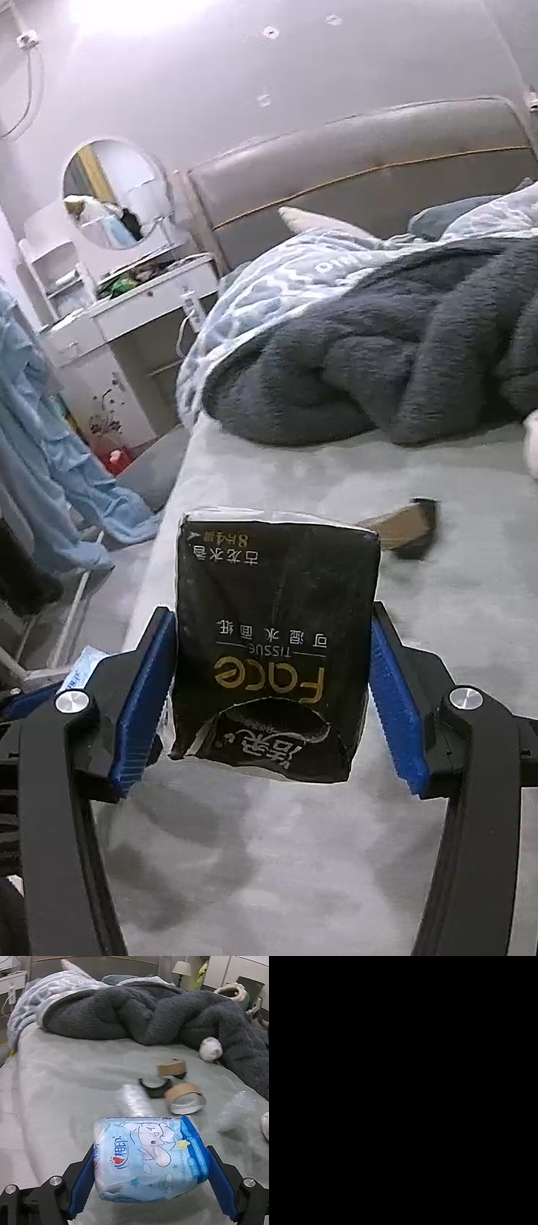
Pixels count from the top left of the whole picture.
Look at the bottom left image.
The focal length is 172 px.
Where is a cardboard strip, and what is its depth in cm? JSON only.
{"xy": [172, 1068], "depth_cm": 27.7}
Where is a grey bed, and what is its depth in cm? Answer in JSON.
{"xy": [64, 1090], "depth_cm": 24.3}
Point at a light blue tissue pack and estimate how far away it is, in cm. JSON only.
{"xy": [149, 1159], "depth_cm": 9.8}
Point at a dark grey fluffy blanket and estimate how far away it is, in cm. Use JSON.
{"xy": [167, 1015], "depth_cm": 37.4}
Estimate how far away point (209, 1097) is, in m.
0.285
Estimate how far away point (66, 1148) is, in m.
0.177
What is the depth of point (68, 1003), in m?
0.359
